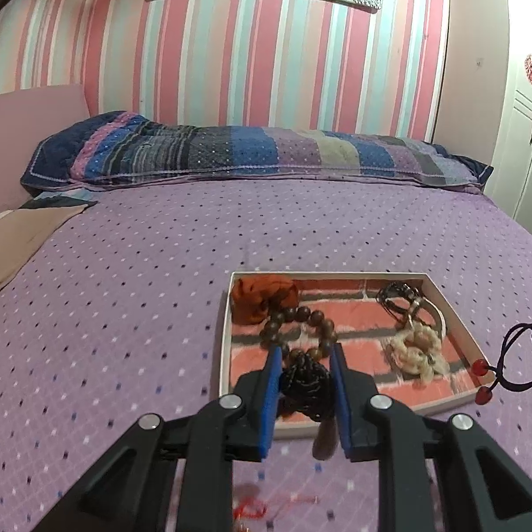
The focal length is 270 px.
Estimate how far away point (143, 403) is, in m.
0.242
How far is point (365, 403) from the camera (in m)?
0.074
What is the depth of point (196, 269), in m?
0.457
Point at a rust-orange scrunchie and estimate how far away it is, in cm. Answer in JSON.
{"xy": [253, 293], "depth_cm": 33.7}
